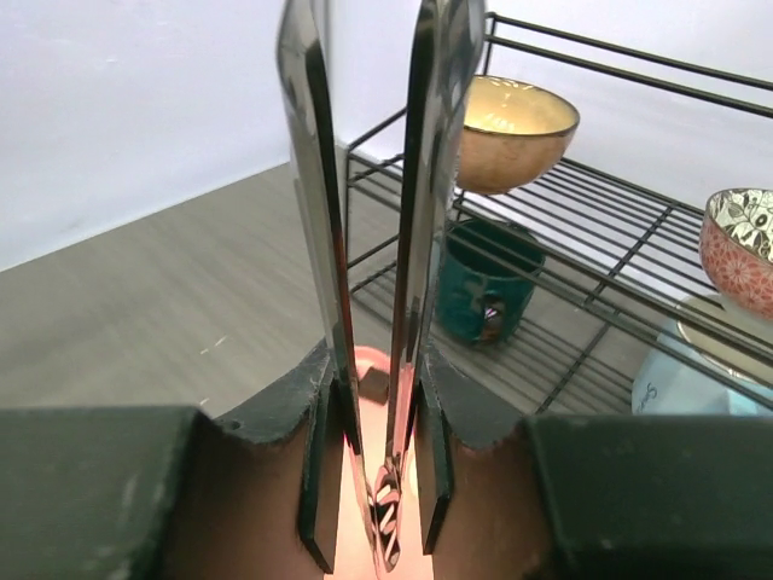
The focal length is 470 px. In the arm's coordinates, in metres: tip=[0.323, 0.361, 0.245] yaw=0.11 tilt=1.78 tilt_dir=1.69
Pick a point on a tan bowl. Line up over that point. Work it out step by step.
Tan bowl: at (533, 115)
Going straight down, the gripper lands: below the picture
Error right in the picture ≈ 0.124 m
Error up in the picture ≈ 0.290 m
Picture right, in the arm's axes = (cos(yaw), sin(yaw)) = (cos(0.11), sin(0.11)) = (0.994, 0.110)
Picture up, in the arm's axes = (-sin(yaw), cos(yaw)) = (-0.110, 0.994)
Move = error right × picture right + error up × picture up = 0.124 × (0.994, 0.110) + 0.290 × (-0.110, 0.994) = (0.091, 0.302) m
Target = tip + move = (0.323, 0.361) + (0.091, 0.302) = (0.414, 0.663) m
Length of the move = √(0.091² + 0.302²) = 0.315 m
Lined up already (within 0.02 m)? 0.315 ≥ 0.02, so no
